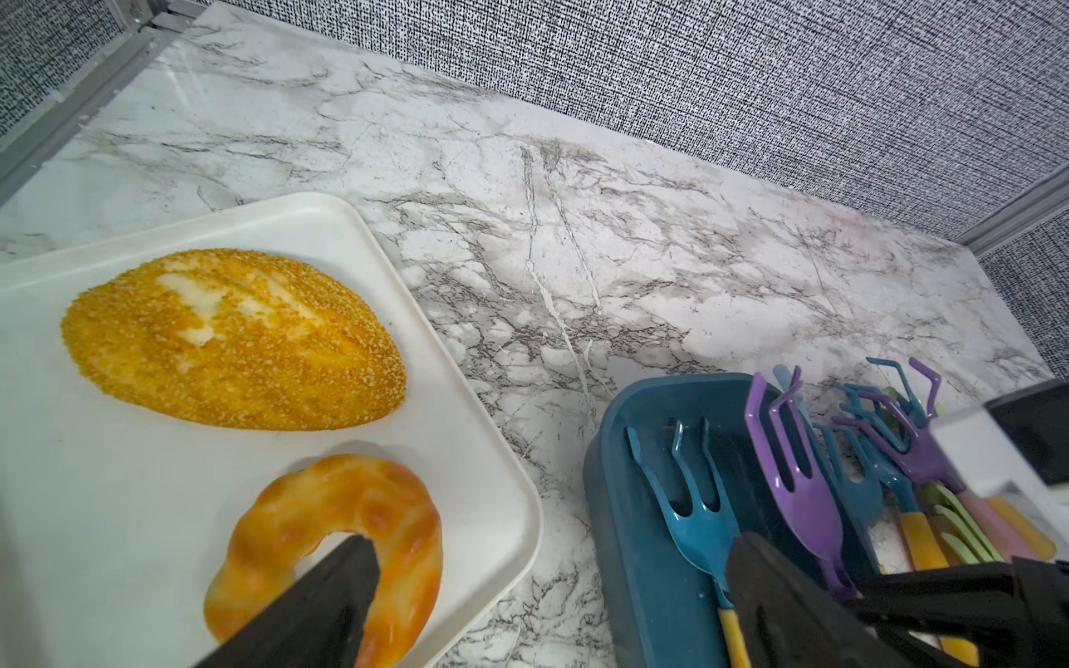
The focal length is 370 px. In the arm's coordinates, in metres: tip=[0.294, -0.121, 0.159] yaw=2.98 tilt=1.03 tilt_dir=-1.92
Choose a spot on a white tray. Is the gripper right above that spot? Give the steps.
White tray: at (128, 488)
Spot straight below the gripper: (470, 566)
Offset right in the image: about -0.177 m
Offset up in the image: about 0.032 m
Image right, in the arm's axes = (cos(yaw), sin(yaw)) = (cos(2.98), sin(2.98)) = (-0.987, 0.161)
Image up, in the arm's axes = (-sin(yaw), cos(yaw)) = (-0.161, -0.987)
Move = offset right * image right + offset up * image up = -0.177 * (-0.987, 0.161) + 0.032 * (-0.161, -0.987) = (0.170, -0.060) m
Target = tip + move = (0.294, -0.121) + (0.170, -0.060) = (0.464, -0.181) m
Distance to move = sqrt(0.170^2 + (-0.060)^2) = 0.180 m
Lined up (within 0.02 m)? 0.180 >= 0.02, so no
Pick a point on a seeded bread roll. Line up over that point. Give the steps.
Seeded bread roll: at (224, 337)
Spot straight below the gripper: (470, 566)
Offset right in the image: about -0.137 m
Offset up in the image: about 0.091 m
Image right, in the arm's axes = (cos(yaw), sin(yaw)) = (cos(2.98), sin(2.98)) = (-0.987, 0.161)
Image up, in the arm's axes = (-sin(yaw), cos(yaw)) = (-0.161, -0.987)
Move = offset right * image right + offset up * image up = -0.137 * (-0.987, 0.161) + 0.091 * (-0.161, -0.987) = (0.121, -0.112) m
Target = tip + move = (0.294, -0.121) + (0.121, -0.112) = (0.415, -0.233) m
Distance to move = sqrt(0.121^2 + (-0.112)^2) = 0.165 m
Lined up before moving (within 0.02 m)? 0.165 >= 0.02, so no
